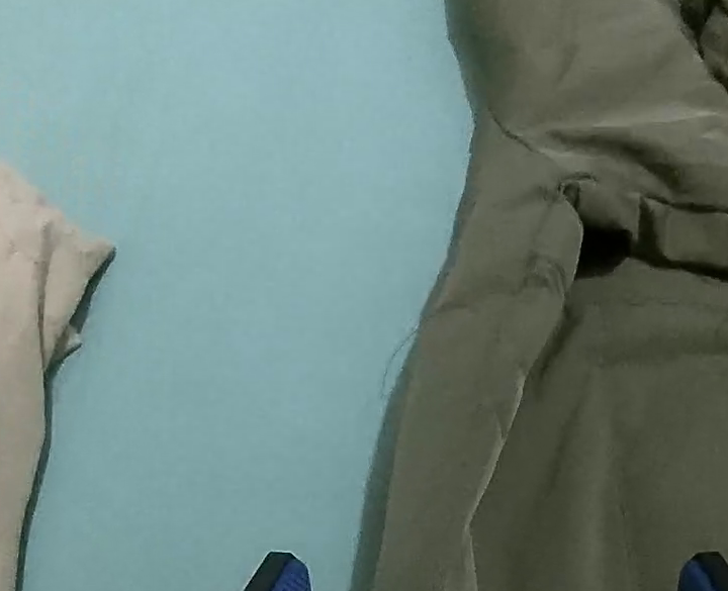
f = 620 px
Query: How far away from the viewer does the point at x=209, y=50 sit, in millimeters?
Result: around 275 mm
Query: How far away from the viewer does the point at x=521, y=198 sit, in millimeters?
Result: around 165 mm
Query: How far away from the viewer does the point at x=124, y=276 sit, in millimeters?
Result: around 190 mm
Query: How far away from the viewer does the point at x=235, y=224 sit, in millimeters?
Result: around 206 mm
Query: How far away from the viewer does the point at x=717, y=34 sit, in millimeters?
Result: around 257 mm
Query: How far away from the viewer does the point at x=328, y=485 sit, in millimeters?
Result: around 154 mm
